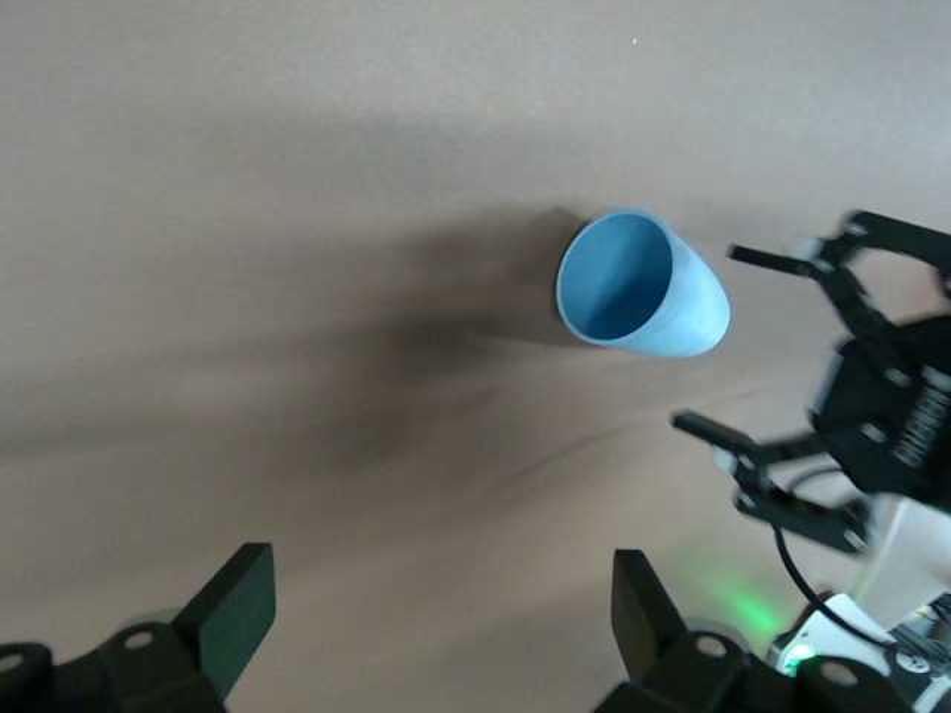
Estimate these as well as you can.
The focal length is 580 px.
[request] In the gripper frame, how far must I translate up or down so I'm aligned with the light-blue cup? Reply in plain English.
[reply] Measured in the wrist cam image, the light-blue cup's vertical distance from the end effector's aim line is 9.1 centimeters up.
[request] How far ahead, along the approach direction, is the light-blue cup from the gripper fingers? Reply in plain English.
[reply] Measured along the approach axis, the fingertips are short of the light-blue cup by 22.6 centimeters.
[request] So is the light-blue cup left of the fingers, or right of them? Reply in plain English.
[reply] Aligning the TCP with the light-blue cup requires a shift to the right.
